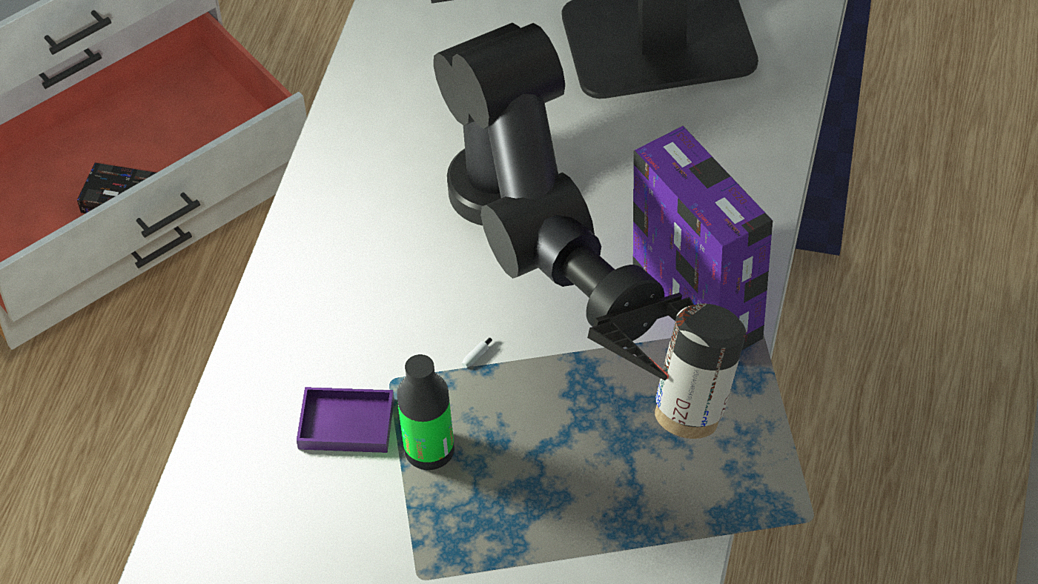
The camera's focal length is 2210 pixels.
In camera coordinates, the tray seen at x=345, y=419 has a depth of eight feet.
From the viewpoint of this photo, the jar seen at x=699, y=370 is seven feet away.
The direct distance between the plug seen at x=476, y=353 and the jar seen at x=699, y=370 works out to one foot.
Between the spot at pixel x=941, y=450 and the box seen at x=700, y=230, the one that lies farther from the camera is the spot at pixel x=941, y=450.
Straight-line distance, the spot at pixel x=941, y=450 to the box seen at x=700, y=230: four feet.
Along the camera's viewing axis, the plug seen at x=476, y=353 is eight feet out.
